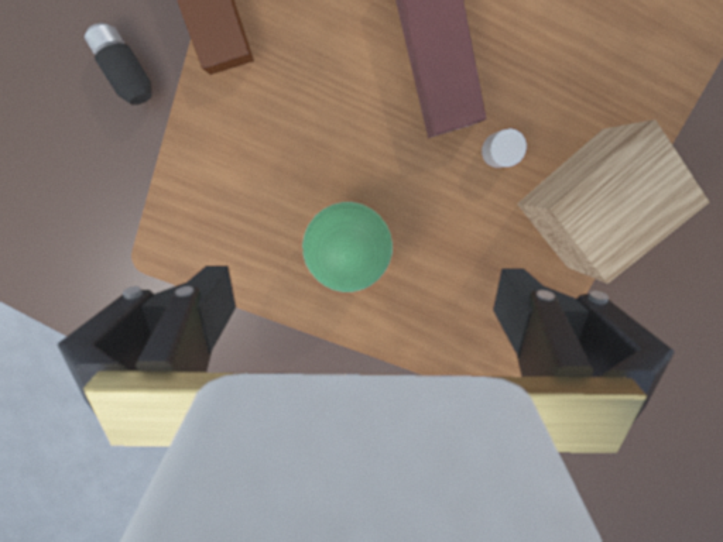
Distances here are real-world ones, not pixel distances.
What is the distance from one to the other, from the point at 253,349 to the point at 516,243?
209mm

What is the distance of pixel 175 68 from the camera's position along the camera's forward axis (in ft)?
0.770

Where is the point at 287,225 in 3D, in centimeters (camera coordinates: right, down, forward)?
(-5.2, -3.2, 26.1)

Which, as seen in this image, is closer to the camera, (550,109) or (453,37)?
(453,37)

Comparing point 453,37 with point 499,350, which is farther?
point 499,350

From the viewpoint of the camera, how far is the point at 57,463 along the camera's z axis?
51.73 inches

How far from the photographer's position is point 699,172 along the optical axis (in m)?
0.264

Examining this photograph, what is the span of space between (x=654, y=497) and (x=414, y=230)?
32.7cm

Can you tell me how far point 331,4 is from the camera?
9.02 inches

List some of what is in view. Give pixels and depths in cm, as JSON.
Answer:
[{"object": "block", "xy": [442, 64], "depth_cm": 22.1}, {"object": "plug", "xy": [119, 64], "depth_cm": 21.5}, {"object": "cap", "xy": [504, 148], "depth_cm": 23.8}, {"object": "ball", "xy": [348, 247], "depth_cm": 20.9}]

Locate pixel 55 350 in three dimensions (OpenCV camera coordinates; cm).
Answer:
(-98.9, 25.8, 121.2)

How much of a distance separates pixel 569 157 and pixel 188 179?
0.259 metres

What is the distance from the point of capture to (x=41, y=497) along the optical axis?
134.6 cm

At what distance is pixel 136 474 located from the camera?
133.8cm

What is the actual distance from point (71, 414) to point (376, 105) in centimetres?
154.6

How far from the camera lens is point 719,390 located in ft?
1.011

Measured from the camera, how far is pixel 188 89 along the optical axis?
0.237 meters

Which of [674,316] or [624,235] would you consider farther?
[674,316]
